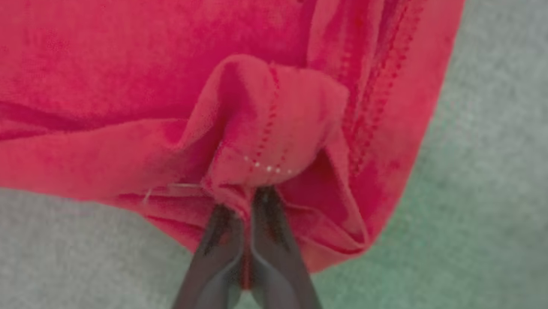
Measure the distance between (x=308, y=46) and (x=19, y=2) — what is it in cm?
8.5

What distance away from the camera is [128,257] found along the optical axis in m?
0.114

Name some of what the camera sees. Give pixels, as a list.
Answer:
- hem (273, 131)

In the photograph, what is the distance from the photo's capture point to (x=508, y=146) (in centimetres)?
10.9

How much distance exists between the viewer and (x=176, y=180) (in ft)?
0.330

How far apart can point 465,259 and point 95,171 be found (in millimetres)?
107

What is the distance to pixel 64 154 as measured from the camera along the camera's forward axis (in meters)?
0.099

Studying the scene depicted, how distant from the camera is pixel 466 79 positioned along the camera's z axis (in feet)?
0.348

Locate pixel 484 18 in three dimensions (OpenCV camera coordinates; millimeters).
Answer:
(57, -37, 104)

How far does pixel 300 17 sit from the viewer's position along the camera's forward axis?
0.319ft

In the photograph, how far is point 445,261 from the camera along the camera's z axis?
0.113 meters

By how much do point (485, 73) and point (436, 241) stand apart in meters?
0.049

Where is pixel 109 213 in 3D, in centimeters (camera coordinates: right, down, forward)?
(-5.0, 1.8, 11.1)

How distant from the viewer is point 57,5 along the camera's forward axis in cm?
9.9

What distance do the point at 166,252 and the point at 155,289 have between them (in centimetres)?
1.3
